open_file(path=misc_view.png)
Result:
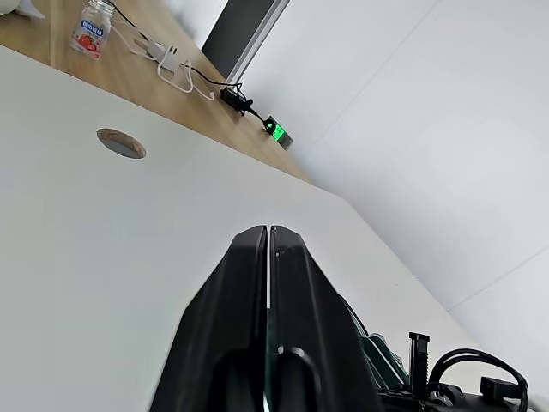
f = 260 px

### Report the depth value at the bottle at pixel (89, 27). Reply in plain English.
Seen from the camera, the bottle at pixel (89, 27) lies at a depth of 37.4cm.

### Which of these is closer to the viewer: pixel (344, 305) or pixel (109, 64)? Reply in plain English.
Of pixel (344, 305) and pixel (109, 64), the lower depth value goes to pixel (344, 305).

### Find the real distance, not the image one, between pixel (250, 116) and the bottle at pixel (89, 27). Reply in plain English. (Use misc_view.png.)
Straight-line distance, pixel (250, 116) to the bottle at pixel (89, 27): 52.0cm.

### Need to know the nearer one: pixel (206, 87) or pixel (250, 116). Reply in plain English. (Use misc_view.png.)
Weighing pixel (206, 87) against pixel (250, 116) for camera distance, the nearer is pixel (206, 87).

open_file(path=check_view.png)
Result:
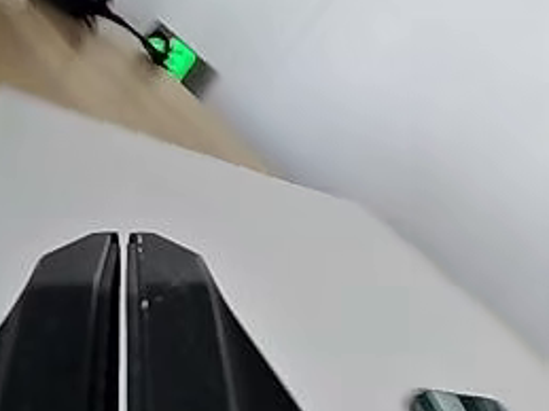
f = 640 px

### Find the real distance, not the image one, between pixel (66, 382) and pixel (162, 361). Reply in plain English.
The distance separating pixel (66, 382) and pixel (162, 361) is roughly 1.0cm.

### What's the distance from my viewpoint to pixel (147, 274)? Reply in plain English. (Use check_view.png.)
From the lens, pixel (147, 274) is about 7.4cm away.

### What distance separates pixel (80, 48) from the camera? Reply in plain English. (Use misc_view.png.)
Pixel (80, 48) lies at roughly 37.7cm from the camera.

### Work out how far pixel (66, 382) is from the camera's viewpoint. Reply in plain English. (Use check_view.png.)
Pixel (66, 382) appears at a camera distance of 5.9cm.

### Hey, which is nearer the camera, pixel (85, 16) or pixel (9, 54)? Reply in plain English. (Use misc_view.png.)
Between pixel (9, 54) and pixel (85, 16), the nearer to the camera turns out to be pixel (9, 54).

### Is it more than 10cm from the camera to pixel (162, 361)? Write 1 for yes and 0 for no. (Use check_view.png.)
0

